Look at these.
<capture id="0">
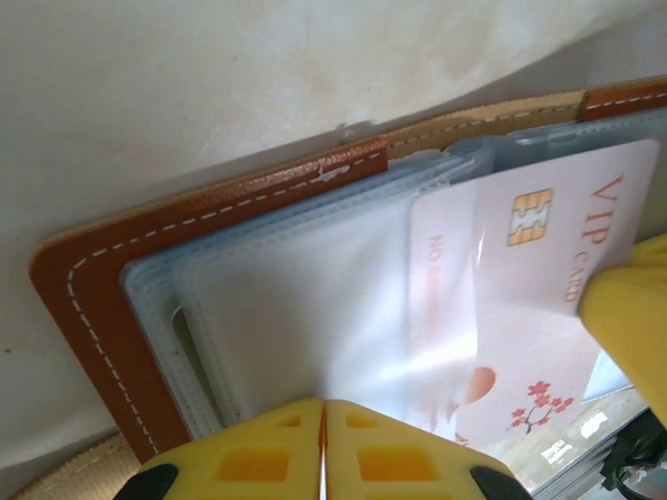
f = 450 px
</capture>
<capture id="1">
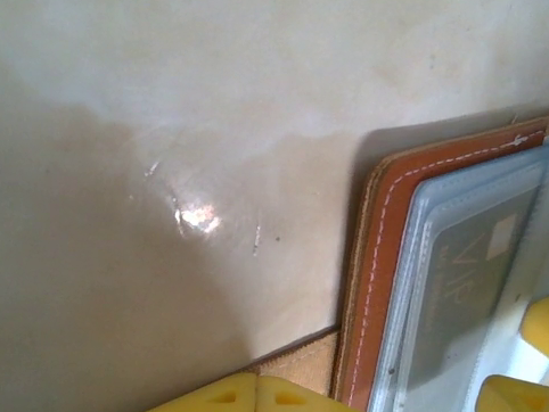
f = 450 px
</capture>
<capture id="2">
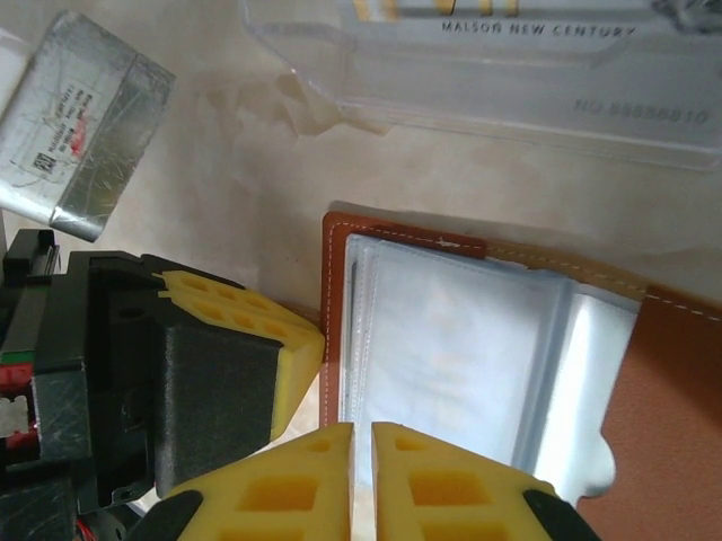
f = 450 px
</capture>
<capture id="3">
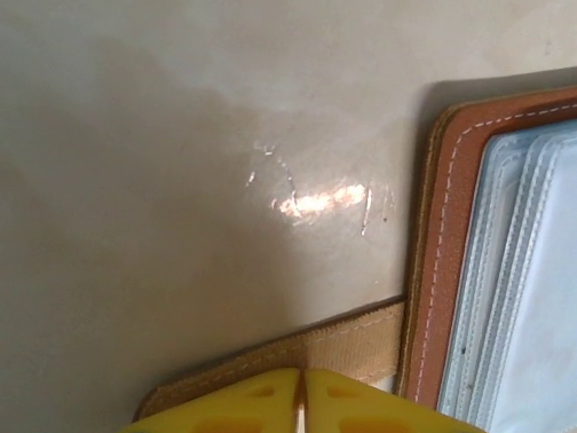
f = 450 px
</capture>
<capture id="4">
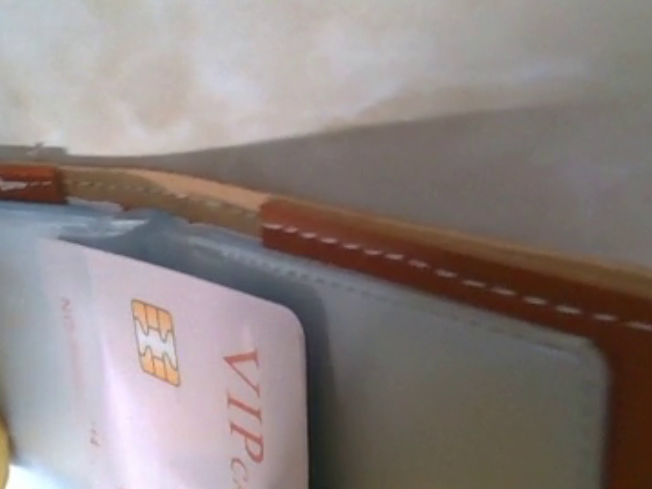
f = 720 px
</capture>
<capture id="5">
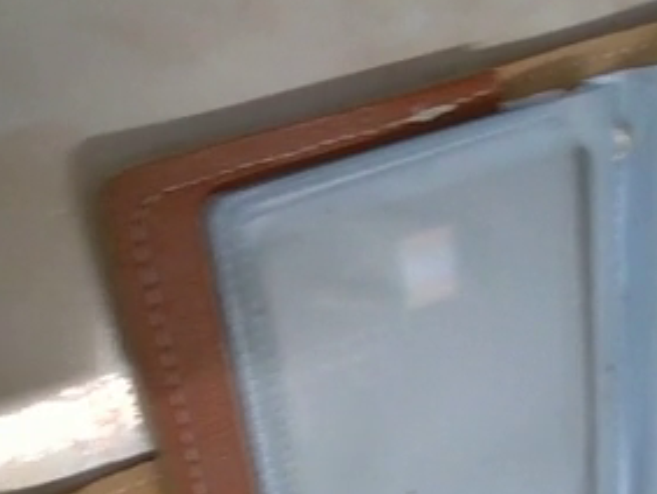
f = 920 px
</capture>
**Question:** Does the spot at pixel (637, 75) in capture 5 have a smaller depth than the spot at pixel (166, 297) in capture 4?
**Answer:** no

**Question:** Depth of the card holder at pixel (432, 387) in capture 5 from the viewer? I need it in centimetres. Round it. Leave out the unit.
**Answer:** 13

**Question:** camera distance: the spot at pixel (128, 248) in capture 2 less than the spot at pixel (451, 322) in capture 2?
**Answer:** no

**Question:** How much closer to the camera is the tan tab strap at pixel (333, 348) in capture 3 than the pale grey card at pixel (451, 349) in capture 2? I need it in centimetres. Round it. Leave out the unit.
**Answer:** 4

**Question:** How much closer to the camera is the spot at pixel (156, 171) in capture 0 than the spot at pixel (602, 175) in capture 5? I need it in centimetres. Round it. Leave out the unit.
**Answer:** 7

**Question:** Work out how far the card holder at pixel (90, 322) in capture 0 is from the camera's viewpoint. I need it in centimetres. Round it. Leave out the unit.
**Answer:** 6

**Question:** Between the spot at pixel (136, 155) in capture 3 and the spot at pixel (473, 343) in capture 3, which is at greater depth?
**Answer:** spot at pixel (473, 343) in capture 3

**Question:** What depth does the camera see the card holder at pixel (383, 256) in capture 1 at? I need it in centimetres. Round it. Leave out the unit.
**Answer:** 9

